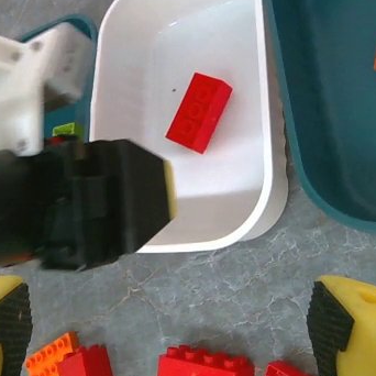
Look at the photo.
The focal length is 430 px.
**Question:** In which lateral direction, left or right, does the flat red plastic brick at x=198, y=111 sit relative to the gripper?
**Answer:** right

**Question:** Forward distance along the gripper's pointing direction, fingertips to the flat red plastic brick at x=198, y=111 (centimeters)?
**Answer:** 26.9 cm

